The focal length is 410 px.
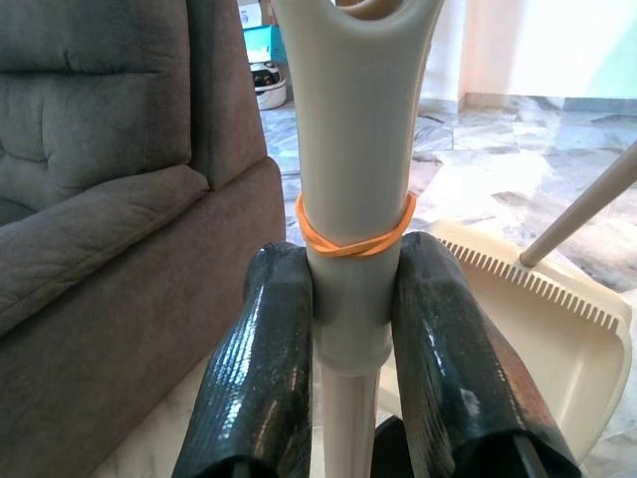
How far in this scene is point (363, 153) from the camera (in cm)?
6.6

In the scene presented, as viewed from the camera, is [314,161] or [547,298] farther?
[547,298]

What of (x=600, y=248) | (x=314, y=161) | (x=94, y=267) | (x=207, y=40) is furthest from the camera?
(x=600, y=248)

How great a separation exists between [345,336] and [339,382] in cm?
2.2

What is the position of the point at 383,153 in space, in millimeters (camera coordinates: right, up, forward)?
(10, 14, 67)

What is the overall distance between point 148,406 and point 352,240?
0.933 metres

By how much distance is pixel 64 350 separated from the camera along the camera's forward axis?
2.079 feet

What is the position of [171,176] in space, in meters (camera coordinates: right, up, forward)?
(-0.297, 0.121, 0.802)

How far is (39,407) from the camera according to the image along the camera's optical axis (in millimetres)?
623

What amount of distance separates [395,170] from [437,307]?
2.5 cm

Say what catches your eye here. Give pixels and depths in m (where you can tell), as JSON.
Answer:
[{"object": "broom handle", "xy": [356, 170], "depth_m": 0.068}, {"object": "cream dustpan", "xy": [557, 330]}]

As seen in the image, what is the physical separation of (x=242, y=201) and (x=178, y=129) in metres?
0.203

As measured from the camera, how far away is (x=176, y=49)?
0.764 m

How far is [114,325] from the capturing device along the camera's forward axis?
0.709m

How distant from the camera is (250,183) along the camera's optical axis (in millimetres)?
936

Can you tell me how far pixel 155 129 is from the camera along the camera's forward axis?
785mm

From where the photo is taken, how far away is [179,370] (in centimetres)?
89.7

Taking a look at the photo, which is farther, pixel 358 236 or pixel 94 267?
pixel 94 267
